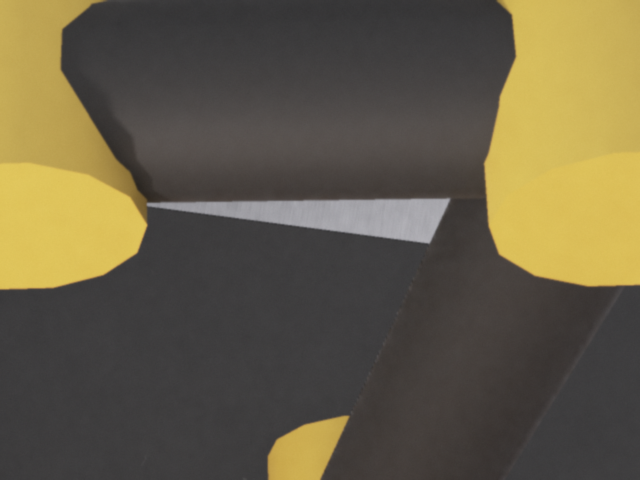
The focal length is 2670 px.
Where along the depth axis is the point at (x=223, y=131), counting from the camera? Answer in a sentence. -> Relative to the camera, the point at (x=223, y=131) sits at a depth of 100.7 centimetres.
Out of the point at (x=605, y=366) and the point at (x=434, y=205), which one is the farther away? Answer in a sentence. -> From the camera's viewpoint, the farther of the point at (x=605, y=366) and the point at (x=434, y=205) is the point at (x=434, y=205).
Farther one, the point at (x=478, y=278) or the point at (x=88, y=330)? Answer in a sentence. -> Seen from the camera, of the point at (x=478, y=278) and the point at (x=88, y=330) the further one is the point at (x=88, y=330).
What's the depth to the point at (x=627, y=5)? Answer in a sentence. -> The point at (x=627, y=5) appears at a camera distance of 96.2 centimetres.
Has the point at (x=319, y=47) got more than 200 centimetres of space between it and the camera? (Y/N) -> N
